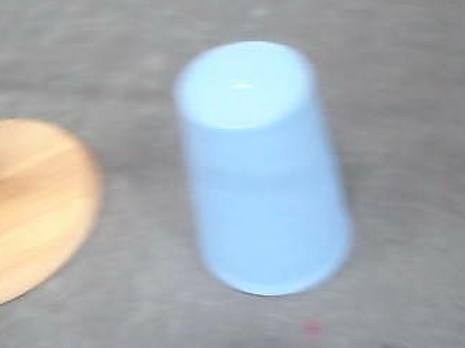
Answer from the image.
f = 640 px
Please work out how wide the light-blue ribbed cup near x=268, y=198 is. Round it.
About 7 centimeters, judging by the image.

What's the biggest dimension of the light-blue ribbed cup near x=268, y=198? Round it.
Around 13 centimeters, longest side.

What's the distance to the light-blue ribbed cup near x=268, y=198 from the camera position? Round it.
About 29 centimeters from the camera.

